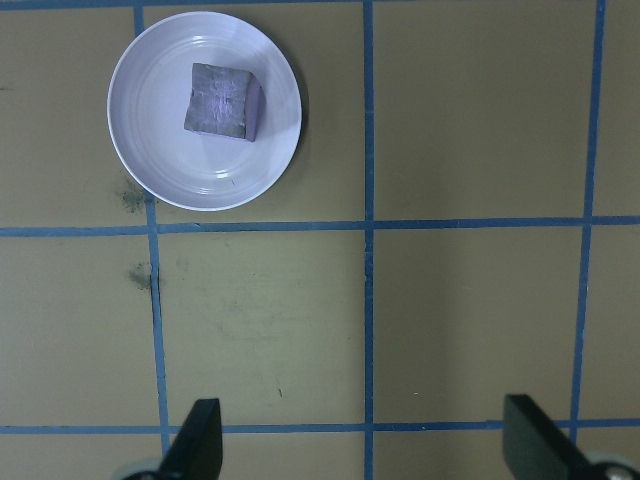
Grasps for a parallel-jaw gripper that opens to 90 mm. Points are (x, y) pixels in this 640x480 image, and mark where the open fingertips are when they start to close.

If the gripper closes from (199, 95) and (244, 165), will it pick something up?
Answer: No

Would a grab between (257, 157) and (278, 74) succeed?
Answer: No

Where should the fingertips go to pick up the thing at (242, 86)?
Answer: [[215, 146], [233, 62]]

